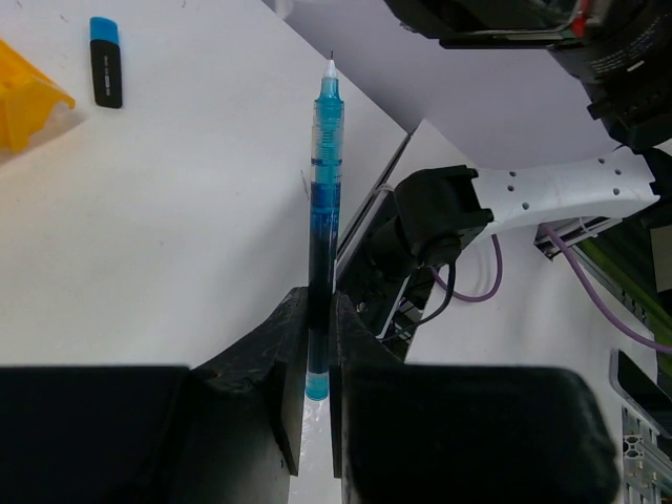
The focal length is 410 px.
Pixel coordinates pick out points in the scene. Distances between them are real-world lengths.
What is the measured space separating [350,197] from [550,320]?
0.37 meters

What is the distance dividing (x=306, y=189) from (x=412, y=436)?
0.47 meters

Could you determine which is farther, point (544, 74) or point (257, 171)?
point (544, 74)

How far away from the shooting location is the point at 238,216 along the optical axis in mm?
429

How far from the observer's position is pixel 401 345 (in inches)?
18.44

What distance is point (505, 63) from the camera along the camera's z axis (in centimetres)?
56.1

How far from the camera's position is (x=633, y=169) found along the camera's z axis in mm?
406

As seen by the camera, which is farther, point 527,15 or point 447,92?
point 447,92

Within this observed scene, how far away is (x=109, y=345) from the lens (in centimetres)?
32.1

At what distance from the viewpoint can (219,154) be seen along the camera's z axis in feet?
1.47

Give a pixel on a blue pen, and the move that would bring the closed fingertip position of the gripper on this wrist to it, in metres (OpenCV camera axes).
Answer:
[323, 158], offset (0.003, -0.045, -0.028)

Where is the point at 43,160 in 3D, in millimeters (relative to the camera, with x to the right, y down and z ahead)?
(-254, -83, 353)

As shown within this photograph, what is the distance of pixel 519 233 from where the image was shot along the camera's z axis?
68.4cm

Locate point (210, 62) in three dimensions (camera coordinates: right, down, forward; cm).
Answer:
(-15.3, -23.5, 49.8)

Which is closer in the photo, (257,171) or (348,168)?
(257,171)

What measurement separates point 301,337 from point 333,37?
63.8 cm

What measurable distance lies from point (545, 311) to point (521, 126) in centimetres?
28.3

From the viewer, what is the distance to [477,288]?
0.57 meters
